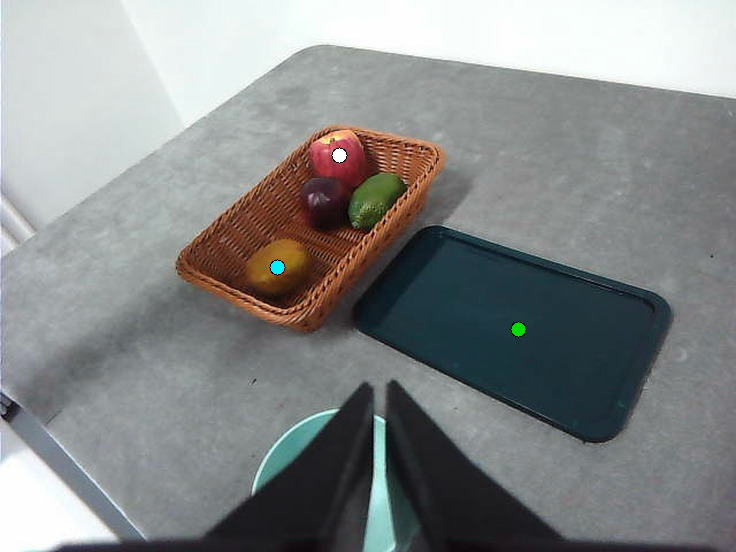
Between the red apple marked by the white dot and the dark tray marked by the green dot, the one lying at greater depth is the red apple.
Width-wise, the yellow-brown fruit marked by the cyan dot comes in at 71 mm.
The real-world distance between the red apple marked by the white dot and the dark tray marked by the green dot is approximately 292 mm.
